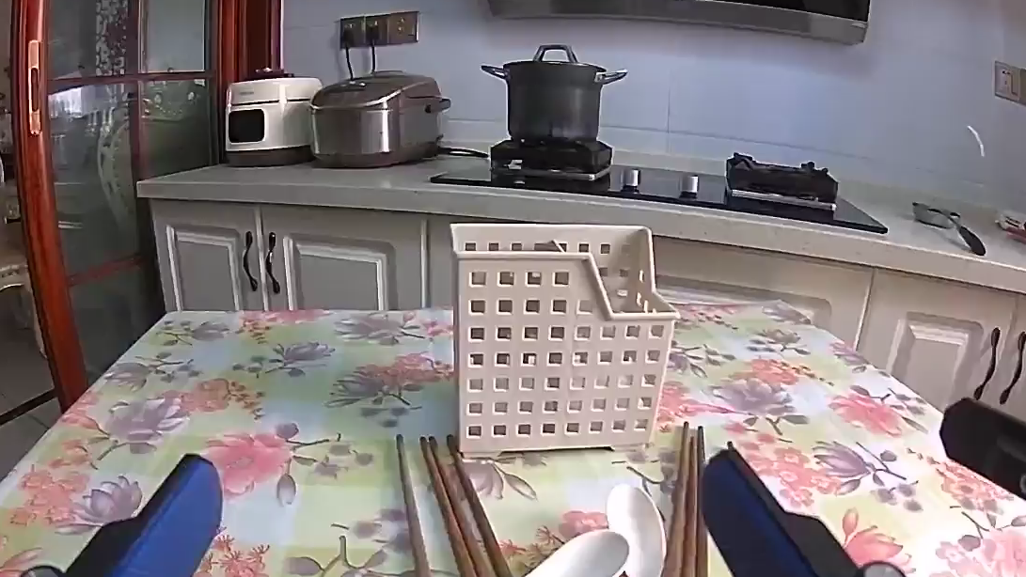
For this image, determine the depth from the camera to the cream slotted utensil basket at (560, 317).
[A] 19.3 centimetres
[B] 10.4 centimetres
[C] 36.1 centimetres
[C]
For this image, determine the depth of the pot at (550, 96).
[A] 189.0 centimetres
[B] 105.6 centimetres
[B]
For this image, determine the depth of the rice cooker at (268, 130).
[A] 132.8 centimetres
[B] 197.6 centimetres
[A]
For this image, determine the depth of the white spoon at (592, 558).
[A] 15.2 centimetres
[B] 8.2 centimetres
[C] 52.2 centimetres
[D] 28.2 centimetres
[D]
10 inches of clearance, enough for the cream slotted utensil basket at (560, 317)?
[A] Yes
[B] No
[A]
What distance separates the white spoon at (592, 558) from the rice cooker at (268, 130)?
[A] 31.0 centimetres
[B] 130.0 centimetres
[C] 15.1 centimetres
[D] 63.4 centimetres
[B]
